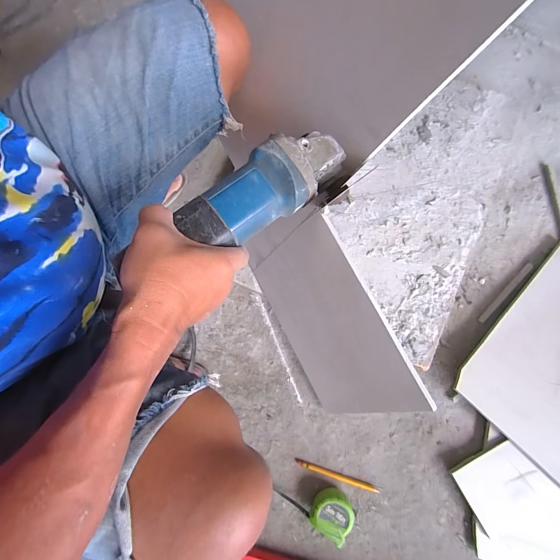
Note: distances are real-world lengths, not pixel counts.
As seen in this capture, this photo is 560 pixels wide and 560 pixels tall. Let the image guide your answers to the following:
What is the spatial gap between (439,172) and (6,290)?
26.35 inches

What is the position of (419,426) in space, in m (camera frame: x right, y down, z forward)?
(0.247, 0.259, 0.523)

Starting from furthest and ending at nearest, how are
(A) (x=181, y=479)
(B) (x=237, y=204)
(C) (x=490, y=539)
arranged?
1. (C) (x=490, y=539)
2. (B) (x=237, y=204)
3. (A) (x=181, y=479)

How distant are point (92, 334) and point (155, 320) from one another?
0.494 ft

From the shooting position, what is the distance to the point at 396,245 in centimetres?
56.2

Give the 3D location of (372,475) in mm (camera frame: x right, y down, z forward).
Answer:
(158, 335, 506)

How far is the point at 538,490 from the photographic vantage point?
18.57 inches

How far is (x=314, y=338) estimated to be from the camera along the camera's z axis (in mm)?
483

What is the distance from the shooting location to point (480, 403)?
492mm

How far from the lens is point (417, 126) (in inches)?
23.81

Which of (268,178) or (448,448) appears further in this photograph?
(448,448)

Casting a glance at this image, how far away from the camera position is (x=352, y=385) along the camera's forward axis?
1.439ft

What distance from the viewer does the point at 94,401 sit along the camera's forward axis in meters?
0.202

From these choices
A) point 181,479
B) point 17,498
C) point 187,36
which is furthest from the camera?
point 187,36

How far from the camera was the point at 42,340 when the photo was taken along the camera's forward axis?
0.247m

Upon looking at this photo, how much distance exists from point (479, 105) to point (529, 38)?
22.0 centimetres

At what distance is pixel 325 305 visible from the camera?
444 millimetres

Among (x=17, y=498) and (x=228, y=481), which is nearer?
(x=17, y=498)

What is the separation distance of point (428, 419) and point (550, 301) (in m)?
0.306

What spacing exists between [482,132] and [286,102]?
0.460m

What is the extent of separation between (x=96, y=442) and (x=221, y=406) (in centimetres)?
11.8

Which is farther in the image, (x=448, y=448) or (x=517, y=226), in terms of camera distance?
(x=517, y=226)

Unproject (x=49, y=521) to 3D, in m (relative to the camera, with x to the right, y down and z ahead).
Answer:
(-0.142, 0.149, 0.182)
